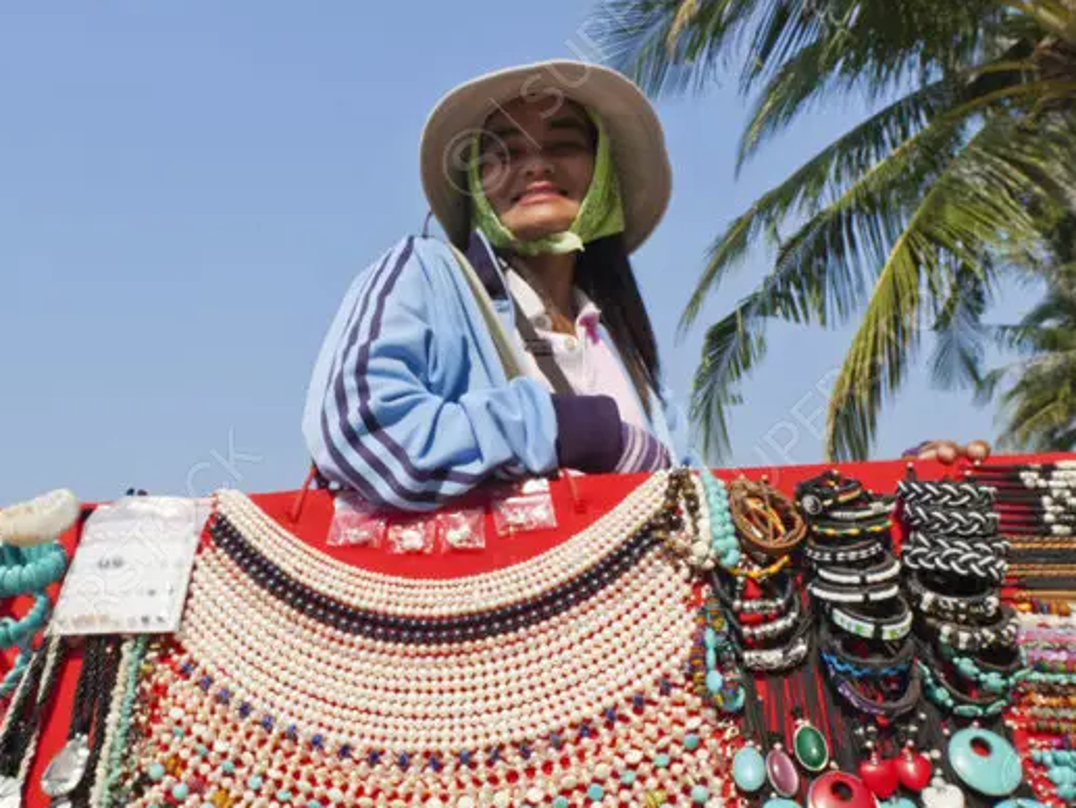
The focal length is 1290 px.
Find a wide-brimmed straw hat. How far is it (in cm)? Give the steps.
Position in the image: (548, 92)
Edges: (425, 134), (662, 140)
Span in the image = √((662 − 425)² + (140 − 134)²) = 237 px
Real span ≈ 30.0 cm
Distance from the camera = focal length × real span / span in the image = 1290 × 30.0 / 237 = 163.3 cm
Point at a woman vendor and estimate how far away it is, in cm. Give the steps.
Position in the image: (504, 300)
Edges: (406, 509), (612, 73)
Span in the image = √((612 − 406)² + (509 − 73)²) = 482 px
Real span ≈ 55.3 cm
Distance from the camera = focal length × real span / span in the image = 1290 × 55.3 / 482 = 148.0 cm
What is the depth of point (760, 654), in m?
0.978
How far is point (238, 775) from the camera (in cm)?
101.9
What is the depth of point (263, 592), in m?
1.116
